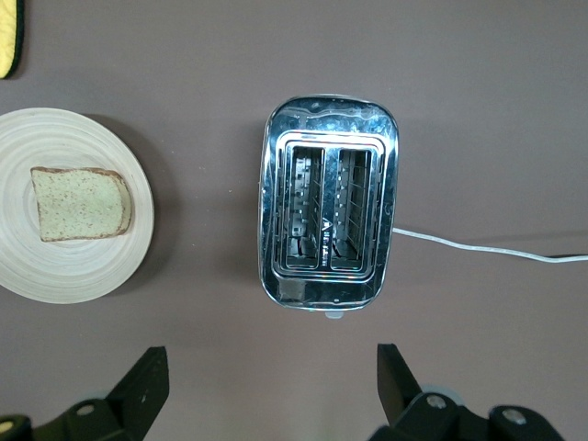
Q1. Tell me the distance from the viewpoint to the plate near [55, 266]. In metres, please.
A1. About 0.571 m from the camera.

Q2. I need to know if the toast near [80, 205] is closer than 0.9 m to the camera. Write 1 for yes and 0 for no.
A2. 1

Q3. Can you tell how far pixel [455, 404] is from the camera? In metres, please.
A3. Roughly 0.102 m.

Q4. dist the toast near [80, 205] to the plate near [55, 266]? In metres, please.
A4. Estimated: 0.116 m.

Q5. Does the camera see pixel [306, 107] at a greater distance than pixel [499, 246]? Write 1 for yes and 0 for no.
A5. 0

